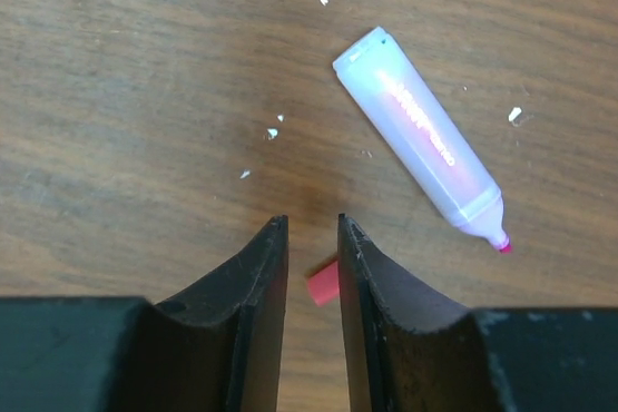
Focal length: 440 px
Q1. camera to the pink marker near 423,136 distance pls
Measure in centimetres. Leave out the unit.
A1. 15.8

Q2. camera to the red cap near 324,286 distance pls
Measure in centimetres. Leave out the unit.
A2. 18.1

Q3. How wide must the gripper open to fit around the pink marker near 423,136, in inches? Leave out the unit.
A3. 0.9

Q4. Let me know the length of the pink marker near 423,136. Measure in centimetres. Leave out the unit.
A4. 10.0

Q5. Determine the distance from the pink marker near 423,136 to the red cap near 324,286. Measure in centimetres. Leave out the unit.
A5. 7.4

